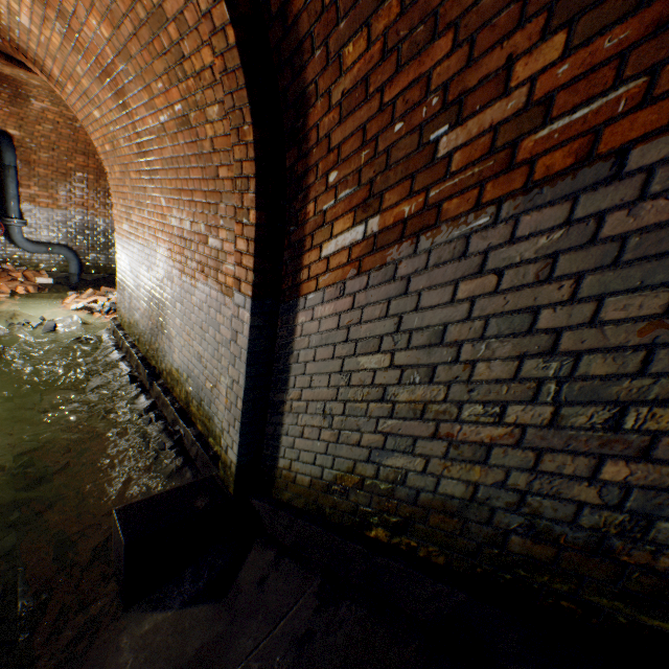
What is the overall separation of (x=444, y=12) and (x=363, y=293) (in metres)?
1.12

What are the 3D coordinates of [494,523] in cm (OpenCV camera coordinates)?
(64, 75, 133)

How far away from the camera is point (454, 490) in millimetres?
1445

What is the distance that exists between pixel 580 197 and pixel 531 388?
2.11 feet

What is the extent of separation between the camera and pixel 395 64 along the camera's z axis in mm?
1402

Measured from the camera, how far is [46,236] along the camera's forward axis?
8852 mm

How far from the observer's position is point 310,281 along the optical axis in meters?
2.03

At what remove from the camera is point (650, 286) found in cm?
95

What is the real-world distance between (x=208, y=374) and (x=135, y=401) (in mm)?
1804

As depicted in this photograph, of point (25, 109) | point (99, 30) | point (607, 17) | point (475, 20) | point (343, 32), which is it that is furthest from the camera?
point (25, 109)

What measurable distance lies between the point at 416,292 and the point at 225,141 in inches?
73.4

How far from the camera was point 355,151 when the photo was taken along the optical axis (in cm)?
164

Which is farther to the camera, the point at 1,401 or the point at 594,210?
the point at 1,401

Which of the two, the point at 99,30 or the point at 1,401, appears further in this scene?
the point at 1,401

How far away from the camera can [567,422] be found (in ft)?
3.68

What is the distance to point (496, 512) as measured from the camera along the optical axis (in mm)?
1319

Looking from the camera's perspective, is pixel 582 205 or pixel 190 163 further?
pixel 190 163

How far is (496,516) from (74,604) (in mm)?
2935

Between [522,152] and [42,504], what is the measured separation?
437 centimetres

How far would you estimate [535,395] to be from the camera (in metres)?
1.19

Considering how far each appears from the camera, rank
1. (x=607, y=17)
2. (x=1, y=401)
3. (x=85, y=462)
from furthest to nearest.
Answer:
(x=1, y=401)
(x=85, y=462)
(x=607, y=17)

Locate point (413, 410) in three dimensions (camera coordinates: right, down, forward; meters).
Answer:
(0.37, 0.36, 1.57)

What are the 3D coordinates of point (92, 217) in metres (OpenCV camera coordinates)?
(-6.79, -3.27, 9.38)
